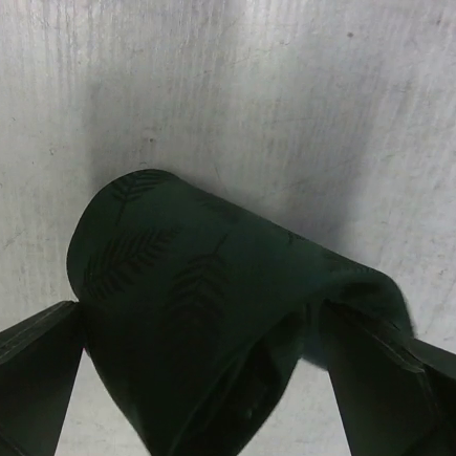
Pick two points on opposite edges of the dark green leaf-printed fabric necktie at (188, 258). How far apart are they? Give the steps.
Real size ≈ 9.2 cm
Endpoints: (128, 174), (283, 390)
Apparent size = √((283 − 128)² + (390 − 174)²) = 266 px
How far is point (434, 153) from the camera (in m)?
0.14
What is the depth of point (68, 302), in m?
0.14
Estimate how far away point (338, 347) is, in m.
0.13
